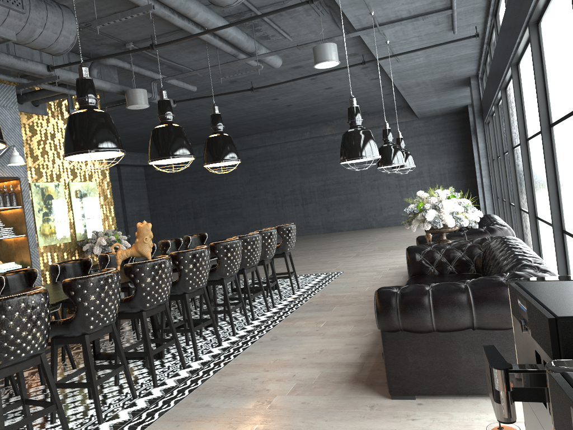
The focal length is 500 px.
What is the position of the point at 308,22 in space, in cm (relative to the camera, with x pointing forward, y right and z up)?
(817, 35, 309)

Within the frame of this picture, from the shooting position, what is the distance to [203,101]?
1297cm

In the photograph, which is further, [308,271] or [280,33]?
[308,271]

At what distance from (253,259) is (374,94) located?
10.2 m

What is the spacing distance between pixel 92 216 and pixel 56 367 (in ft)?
20.1

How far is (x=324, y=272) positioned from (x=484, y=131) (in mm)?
5405

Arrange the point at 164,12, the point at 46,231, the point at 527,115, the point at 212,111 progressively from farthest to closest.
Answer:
the point at 46,231 > the point at 212,111 > the point at 164,12 > the point at 527,115

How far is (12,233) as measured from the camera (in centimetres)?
753

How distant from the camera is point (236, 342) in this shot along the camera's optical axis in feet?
17.7

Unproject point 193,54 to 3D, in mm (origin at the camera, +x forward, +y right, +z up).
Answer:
(9080, -1695, 2842)

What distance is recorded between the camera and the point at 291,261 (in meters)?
8.05

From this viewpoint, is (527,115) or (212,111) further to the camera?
(212,111)

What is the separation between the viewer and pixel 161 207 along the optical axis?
22.1 meters

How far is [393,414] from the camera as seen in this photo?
320 centimetres

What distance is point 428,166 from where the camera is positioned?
59.9 feet

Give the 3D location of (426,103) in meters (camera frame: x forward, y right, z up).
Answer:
(14.86, 4.18, 3.18)

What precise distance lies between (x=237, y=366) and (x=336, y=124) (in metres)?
15.5

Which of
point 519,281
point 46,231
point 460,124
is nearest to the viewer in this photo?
point 519,281

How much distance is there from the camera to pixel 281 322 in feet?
19.8

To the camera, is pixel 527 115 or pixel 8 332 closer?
pixel 8 332

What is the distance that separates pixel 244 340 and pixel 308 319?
3.10 ft

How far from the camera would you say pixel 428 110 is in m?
16.2

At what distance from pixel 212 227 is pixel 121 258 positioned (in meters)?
15.8
